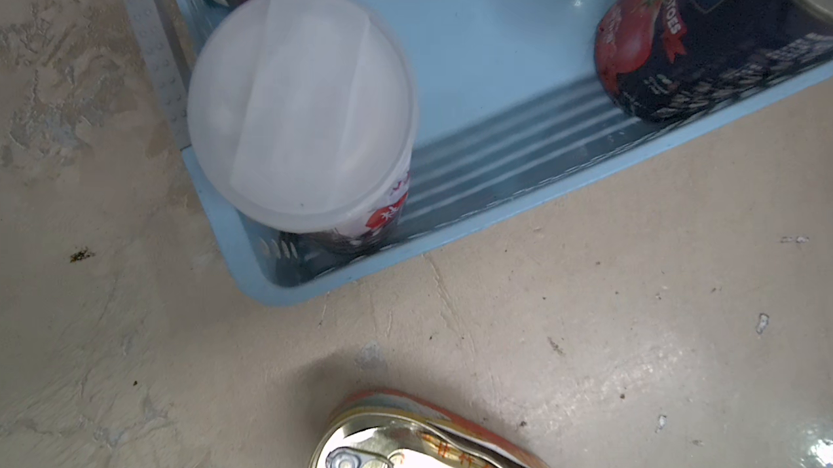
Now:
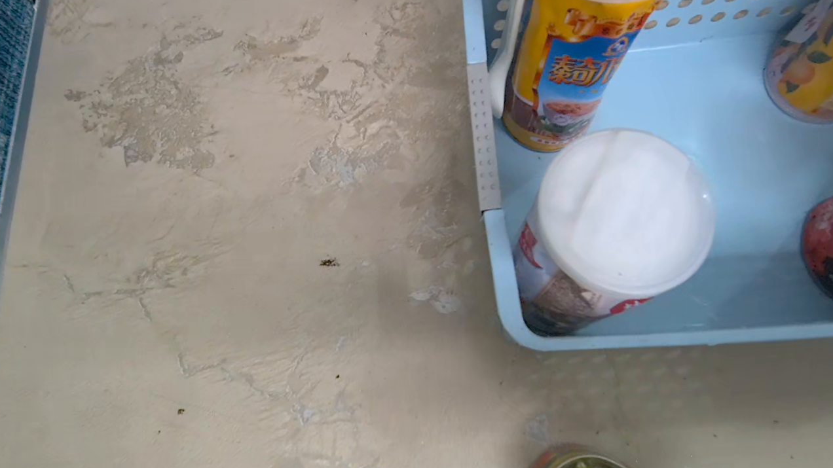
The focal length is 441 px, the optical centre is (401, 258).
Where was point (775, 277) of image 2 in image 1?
[577, 109]
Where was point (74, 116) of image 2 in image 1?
out of view
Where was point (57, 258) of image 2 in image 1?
out of view
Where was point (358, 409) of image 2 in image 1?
[170, 409]
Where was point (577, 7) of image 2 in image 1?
out of view
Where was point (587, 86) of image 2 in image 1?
out of view
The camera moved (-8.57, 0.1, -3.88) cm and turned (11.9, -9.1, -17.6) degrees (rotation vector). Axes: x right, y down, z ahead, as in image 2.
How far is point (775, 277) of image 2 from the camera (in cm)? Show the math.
Same point in image 1: (577, 109)
Lens distortion: small, but non-square pixels can throw off triangulation
Depth by eye ≈ 27.8 cm
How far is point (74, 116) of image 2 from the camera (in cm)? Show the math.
Same point in image 1: out of view, so can't triangulate
Depth by eye ≈ 35.4 cm
